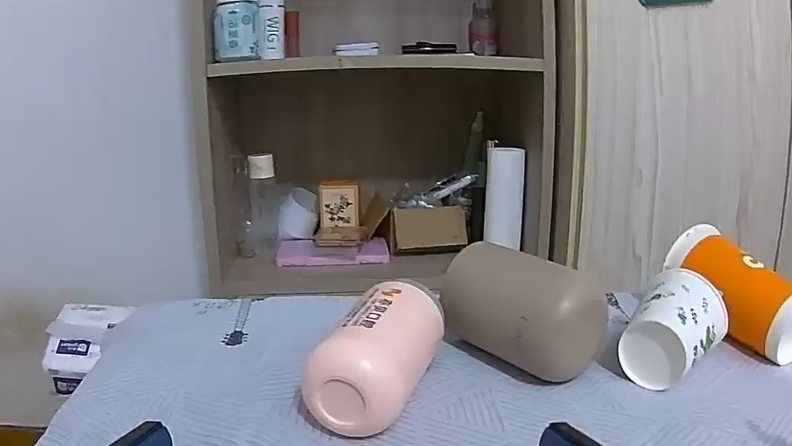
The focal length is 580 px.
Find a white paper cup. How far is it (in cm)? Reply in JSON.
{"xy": [677, 323], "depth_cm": 32.9}
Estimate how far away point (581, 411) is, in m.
0.33
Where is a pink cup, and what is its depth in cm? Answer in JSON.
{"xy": [362, 375], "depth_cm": 29.2}
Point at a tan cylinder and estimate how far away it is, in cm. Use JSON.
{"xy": [536, 313], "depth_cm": 34.2}
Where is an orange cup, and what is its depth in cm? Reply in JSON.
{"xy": [771, 313], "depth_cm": 35.5}
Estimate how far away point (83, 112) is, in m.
1.04
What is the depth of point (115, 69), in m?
1.02
